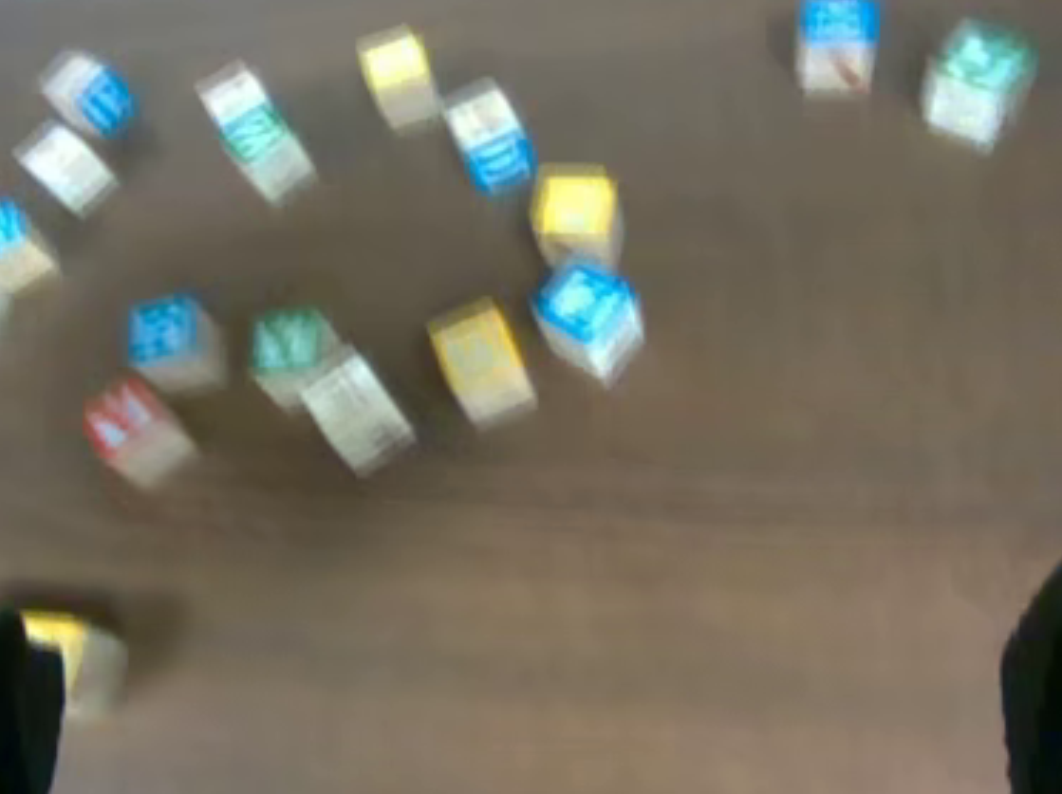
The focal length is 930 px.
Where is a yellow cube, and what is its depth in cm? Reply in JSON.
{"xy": [579, 223], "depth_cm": 39.8}
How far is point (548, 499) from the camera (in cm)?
36.9
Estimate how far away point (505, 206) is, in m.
0.455
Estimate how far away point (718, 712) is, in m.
0.314
